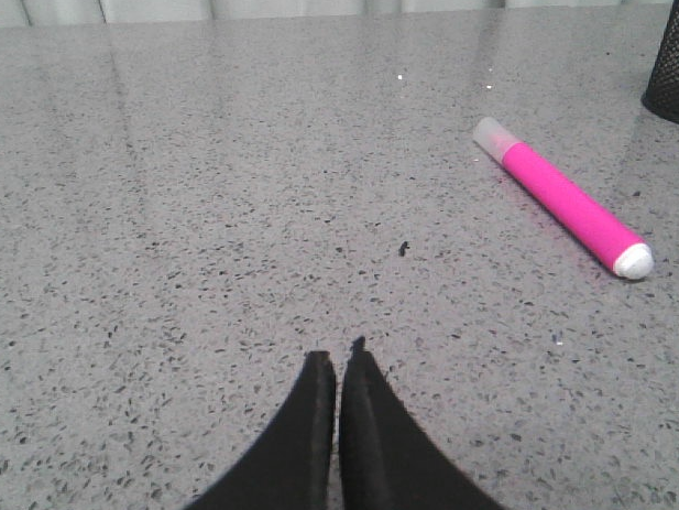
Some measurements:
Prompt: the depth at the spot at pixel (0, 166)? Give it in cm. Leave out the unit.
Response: 30.3

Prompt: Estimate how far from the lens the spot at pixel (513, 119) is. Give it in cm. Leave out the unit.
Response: 34.0

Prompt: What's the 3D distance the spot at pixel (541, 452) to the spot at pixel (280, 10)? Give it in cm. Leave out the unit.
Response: 52.8

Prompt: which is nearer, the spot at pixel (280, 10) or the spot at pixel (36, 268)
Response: spot at pixel (36, 268)

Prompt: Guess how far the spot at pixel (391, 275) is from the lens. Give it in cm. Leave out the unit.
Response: 21.8

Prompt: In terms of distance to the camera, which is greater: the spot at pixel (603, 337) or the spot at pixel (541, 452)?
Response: spot at pixel (603, 337)

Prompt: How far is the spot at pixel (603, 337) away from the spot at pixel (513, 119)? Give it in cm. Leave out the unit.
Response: 19.0

